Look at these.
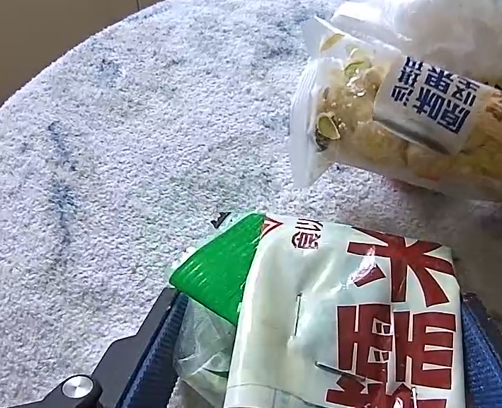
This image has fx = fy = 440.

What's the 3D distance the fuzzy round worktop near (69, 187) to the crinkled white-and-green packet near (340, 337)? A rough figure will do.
Around 13cm.
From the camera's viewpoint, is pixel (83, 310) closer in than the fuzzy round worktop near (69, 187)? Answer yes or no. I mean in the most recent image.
Yes.
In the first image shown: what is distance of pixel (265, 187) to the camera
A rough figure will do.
Around 17cm.
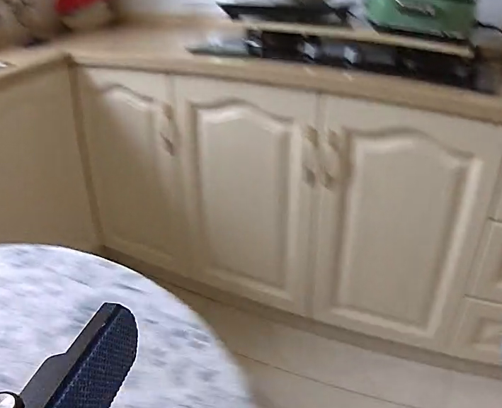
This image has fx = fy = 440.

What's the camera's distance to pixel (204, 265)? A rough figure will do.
Around 138cm.
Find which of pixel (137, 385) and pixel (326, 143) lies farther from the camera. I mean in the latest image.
Pixel (326, 143).
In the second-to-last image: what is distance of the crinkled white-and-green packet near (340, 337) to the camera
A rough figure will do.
Around 9cm.
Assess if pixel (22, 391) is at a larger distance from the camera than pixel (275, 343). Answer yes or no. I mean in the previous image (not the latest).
Yes.
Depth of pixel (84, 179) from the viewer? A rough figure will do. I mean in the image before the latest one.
Around 17cm.
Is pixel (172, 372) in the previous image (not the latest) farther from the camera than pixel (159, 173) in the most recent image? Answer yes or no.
No.
